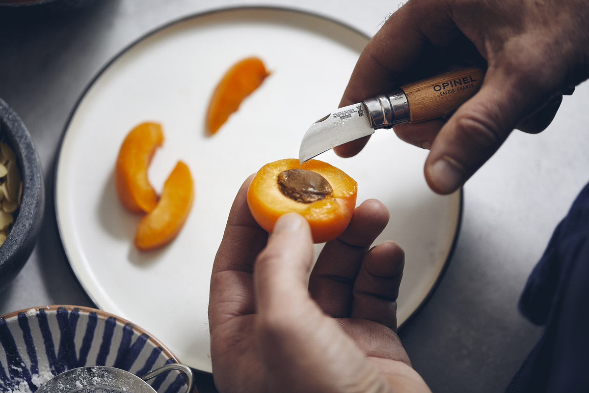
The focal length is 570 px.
1. How wide is the white ceramic plate at (223, 164) from the gripper's point of view? Use centimeters.
21.1 centimetres
2. What's the camera depth reading for the white ceramic plate at (223, 164)? Use centimeters.
33.9 centimetres
